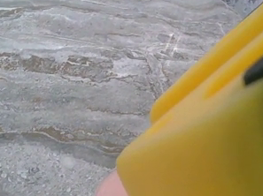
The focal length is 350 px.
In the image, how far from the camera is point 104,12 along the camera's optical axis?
1.641 feet

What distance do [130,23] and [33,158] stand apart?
0.277m

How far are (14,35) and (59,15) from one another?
78 mm

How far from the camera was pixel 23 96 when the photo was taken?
331mm

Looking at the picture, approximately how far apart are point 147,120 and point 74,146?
0.085m

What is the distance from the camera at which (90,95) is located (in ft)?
1.179

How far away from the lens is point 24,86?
0.341 meters

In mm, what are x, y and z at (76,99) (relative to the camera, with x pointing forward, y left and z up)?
(348, 51, -2)

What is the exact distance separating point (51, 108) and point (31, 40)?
10.3 centimetres

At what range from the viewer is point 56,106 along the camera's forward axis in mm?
333

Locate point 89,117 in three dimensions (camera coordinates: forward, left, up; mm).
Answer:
(335, 38, -18)

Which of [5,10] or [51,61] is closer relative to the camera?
[51,61]

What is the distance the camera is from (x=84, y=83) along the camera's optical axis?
1.218 ft

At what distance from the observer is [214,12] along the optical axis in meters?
0.642

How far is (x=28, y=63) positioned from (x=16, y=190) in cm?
15.2

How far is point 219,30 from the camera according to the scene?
1.933ft

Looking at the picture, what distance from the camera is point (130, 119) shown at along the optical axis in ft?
1.145

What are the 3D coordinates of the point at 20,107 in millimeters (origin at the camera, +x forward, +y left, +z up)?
(320, 94, -9)
